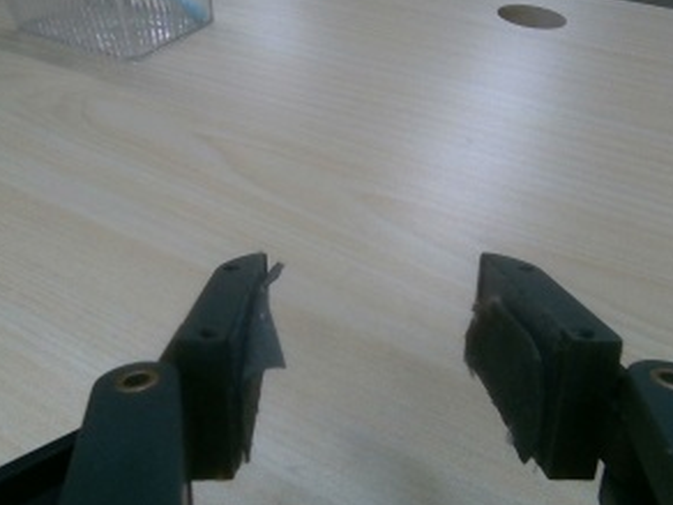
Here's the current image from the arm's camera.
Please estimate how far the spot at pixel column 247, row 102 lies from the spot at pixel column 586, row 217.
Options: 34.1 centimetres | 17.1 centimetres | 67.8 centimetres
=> 17.1 centimetres
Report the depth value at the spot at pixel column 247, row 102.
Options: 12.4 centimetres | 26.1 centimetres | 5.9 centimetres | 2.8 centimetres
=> 26.1 centimetres
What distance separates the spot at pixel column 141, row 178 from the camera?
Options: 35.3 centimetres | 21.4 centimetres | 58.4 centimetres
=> 21.4 centimetres
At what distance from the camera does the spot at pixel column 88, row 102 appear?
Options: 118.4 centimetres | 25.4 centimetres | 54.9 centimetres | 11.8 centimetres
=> 25.4 centimetres
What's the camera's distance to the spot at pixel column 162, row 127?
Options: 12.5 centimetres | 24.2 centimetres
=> 24.2 centimetres
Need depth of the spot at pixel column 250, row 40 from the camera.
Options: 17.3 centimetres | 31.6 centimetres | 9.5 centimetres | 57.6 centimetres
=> 31.6 centimetres
